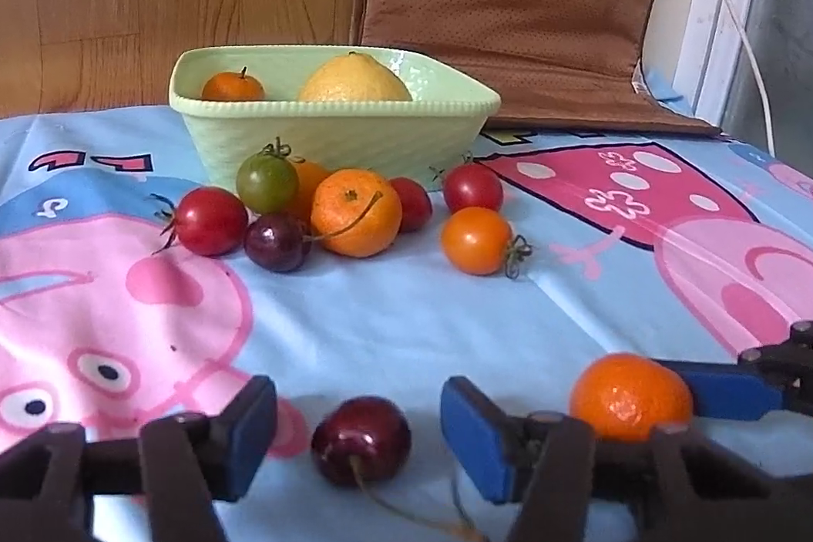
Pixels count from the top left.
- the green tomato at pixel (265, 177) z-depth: 9 inches
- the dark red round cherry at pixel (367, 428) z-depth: 5 inches
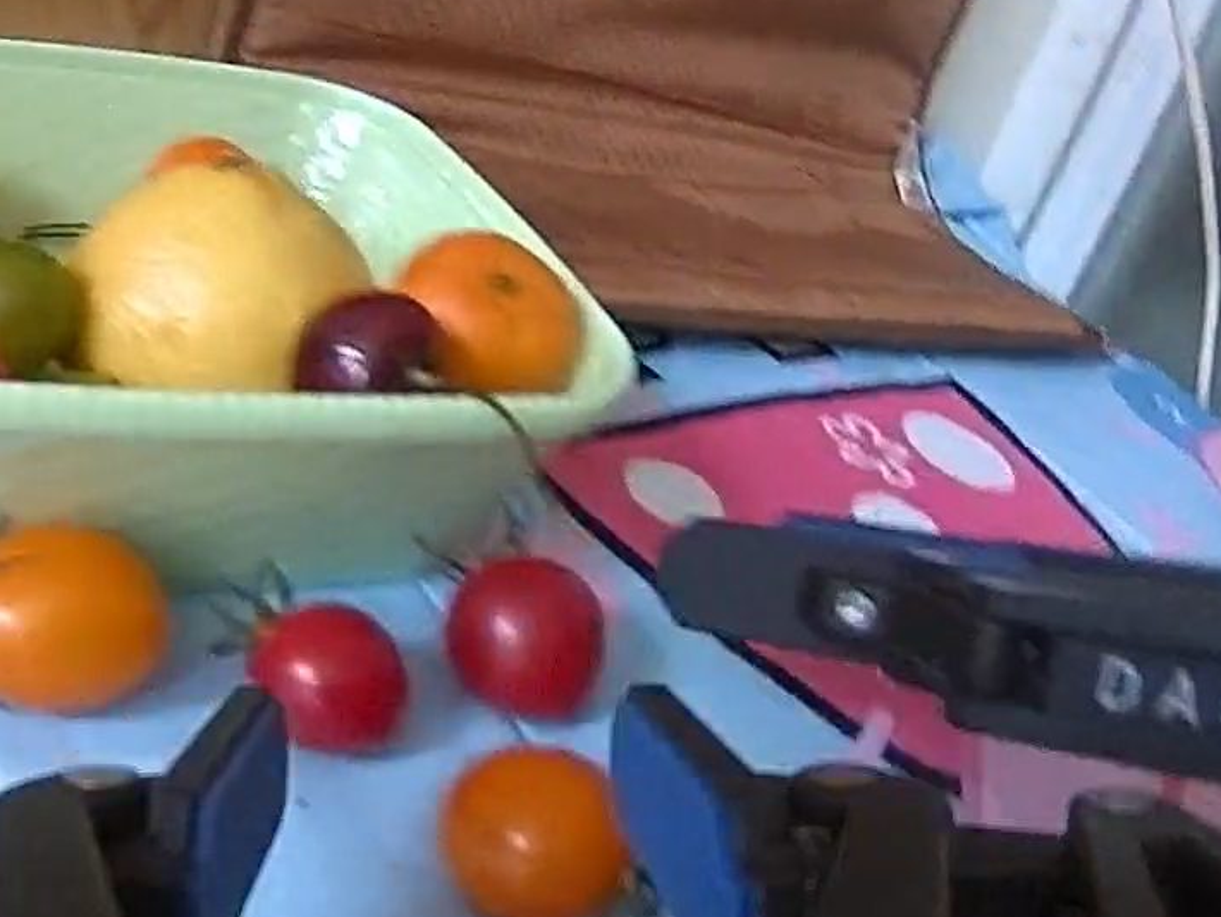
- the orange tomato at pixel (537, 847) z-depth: 7 inches
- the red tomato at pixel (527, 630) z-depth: 9 inches
